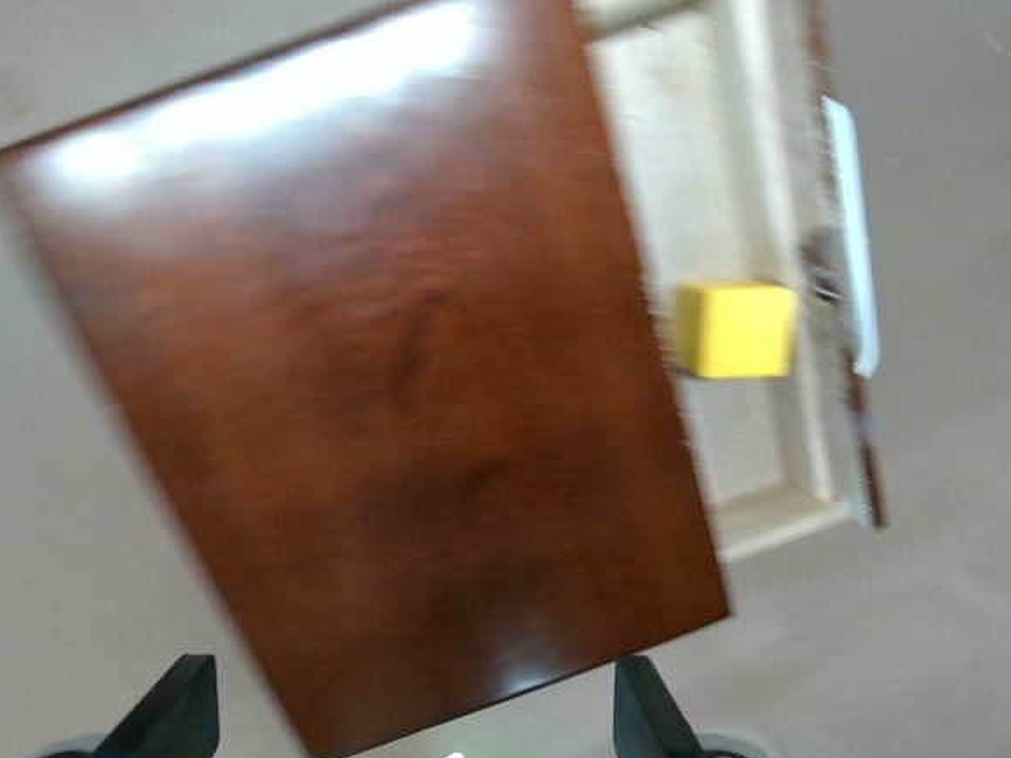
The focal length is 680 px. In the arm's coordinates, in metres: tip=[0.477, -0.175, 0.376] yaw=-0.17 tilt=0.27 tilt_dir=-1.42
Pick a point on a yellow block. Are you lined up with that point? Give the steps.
Yellow block: at (734, 326)
Spot straight below the gripper: (405, 437)
Offset right in the picture: about 0.240 m
Offset up in the picture: about 0.015 m
Picture right, in the arm's axes = (cos(yaw), sin(yaw)) = (cos(-0.17), sin(-0.17)) = (0.986, -0.169)
Picture up, in the arm's axes = (-sin(yaw), cos(yaw)) = (0.169, 0.986)
Move = offset right * picture right + offset up * picture up = 0.240 * (0.986, -0.169) + 0.015 * (0.169, 0.986) = (0.239, -0.026) m
New position = tip + move = (0.477, -0.175) + (0.239, -0.026) = (0.716, -0.201) m
Distance to move = sqrt(0.239^2 + (-0.026)^2) = 0.240 m
Lined up (within 0.02 m)? 0.240 >= 0.02, so no
